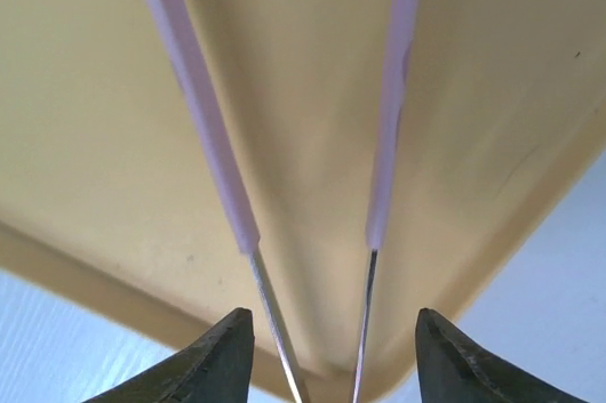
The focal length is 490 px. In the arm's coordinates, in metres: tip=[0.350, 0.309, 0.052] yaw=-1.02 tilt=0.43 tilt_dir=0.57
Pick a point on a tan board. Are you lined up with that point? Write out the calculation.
Tan board: pixel (28, 152)
Spot straight below the gripper: (336, 259)
Offset right in the picture ≈ -0.105 m
Offset up in the picture ≈ 0.040 m
Picture right, in the arm's axes = (cos(yaw), sin(yaw)) = (cos(-1.02), sin(-1.02)) = (0.523, -0.852)
Picture up, in the arm's axes = (-sin(yaw), cos(yaw)) = (0.852, 0.523)
Move = offset right × picture right + offset up × picture up = -0.105 × (0.523, -0.852) + 0.040 × (0.852, 0.523) = (-0.021, 0.110) m
Goal = tip + move = (0.350, 0.309) + (-0.021, 0.110) = (0.329, 0.419) m
Distance to move = √((-0.021)² + 0.110²) = 0.112 m
Lined up (within 0.02 m)? 0.112 ≥ 0.02, so no
